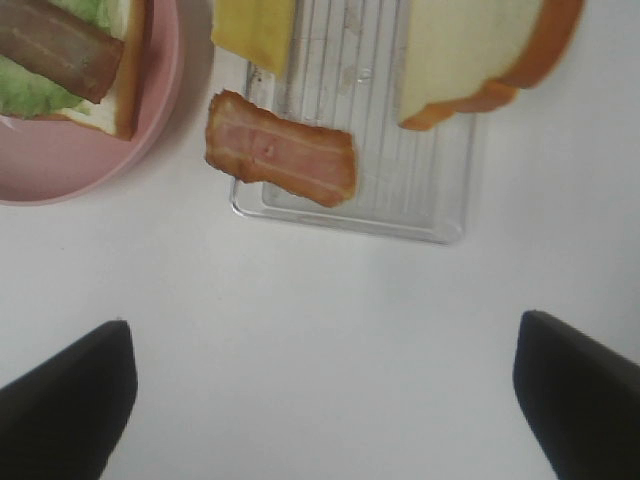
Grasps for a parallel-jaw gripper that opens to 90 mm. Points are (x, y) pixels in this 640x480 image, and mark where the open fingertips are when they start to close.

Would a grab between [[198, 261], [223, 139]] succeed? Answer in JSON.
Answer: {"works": false, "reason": "finger_hits_object"}

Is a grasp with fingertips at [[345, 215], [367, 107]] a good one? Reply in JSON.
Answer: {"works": false, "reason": "slips"}

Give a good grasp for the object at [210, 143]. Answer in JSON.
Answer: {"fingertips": [[233, 207], [255, 69]]}

